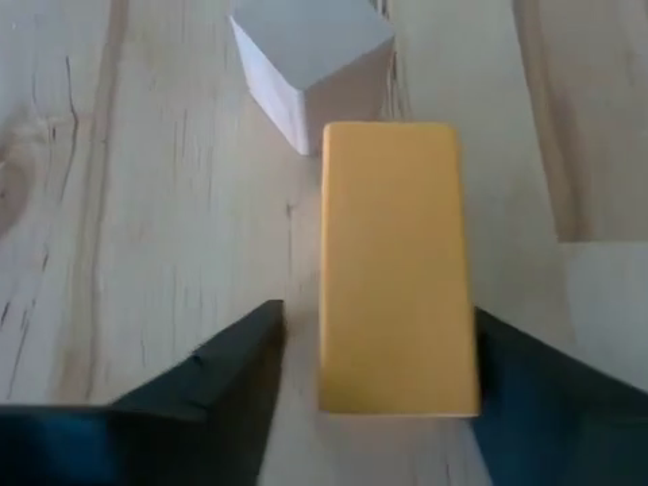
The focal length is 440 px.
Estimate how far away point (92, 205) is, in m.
0.123
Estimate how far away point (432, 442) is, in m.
0.106
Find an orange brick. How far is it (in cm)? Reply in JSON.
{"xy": [397, 263], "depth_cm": 8.1}
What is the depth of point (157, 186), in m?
0.125
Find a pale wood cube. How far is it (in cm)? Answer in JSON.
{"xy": [308, 61], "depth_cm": 9.9}
